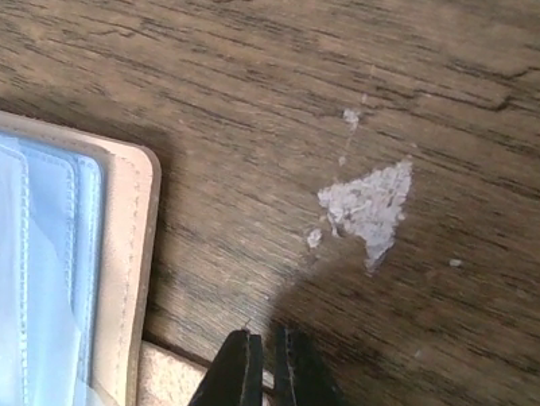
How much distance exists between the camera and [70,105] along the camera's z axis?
11.1 cm

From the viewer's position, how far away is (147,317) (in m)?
0.113

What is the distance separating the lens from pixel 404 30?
8.1 cm

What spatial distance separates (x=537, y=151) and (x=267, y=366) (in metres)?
0.060

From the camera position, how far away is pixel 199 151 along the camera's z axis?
10.0cm

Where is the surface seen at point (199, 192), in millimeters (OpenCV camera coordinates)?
(-14, -2, 102)

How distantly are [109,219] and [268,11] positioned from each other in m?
0.049

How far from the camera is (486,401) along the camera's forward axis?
0.086 m

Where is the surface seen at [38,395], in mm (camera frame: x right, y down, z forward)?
(-51, 43, 117)

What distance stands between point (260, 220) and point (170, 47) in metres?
0.037

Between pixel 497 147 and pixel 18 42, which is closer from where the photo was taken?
pixel 497 147

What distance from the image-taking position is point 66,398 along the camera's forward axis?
0.114 m

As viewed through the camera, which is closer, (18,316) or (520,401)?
(520,401)

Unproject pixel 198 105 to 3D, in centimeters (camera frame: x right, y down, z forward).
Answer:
(-1.4, -1.8, 9.9)

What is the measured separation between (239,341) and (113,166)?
4.1cm

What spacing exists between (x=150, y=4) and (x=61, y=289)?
0.060m

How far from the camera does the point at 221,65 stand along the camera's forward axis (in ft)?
0.312

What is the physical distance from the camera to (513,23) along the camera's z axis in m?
0.075

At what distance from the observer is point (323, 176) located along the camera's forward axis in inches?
3.57

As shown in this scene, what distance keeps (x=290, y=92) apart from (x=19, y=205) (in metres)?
0.062
